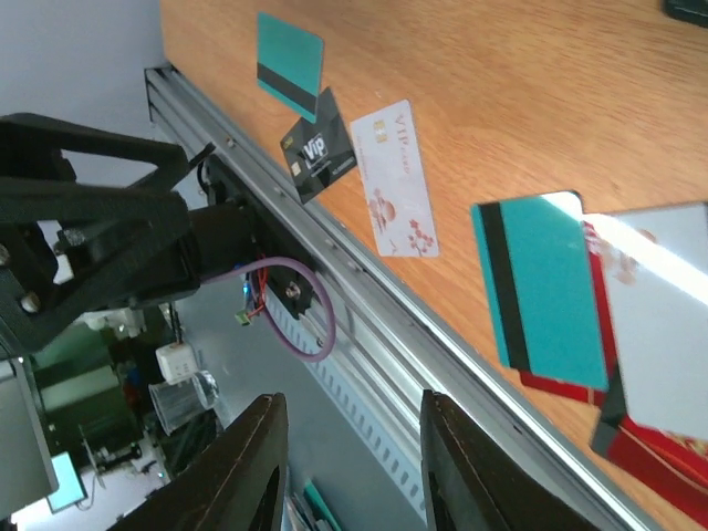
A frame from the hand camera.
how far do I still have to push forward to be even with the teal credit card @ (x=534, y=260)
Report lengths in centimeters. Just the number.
10.2
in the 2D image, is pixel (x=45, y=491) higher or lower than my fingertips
Lower
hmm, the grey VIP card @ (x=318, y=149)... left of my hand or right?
left
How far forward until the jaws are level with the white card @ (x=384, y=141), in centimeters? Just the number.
18.1
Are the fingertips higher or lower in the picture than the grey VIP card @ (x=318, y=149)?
Lower
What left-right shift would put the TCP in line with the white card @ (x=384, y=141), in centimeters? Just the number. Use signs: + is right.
1.7
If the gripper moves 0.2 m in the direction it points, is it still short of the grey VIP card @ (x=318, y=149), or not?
Yep
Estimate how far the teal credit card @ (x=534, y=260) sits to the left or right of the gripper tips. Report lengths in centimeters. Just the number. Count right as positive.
8.0
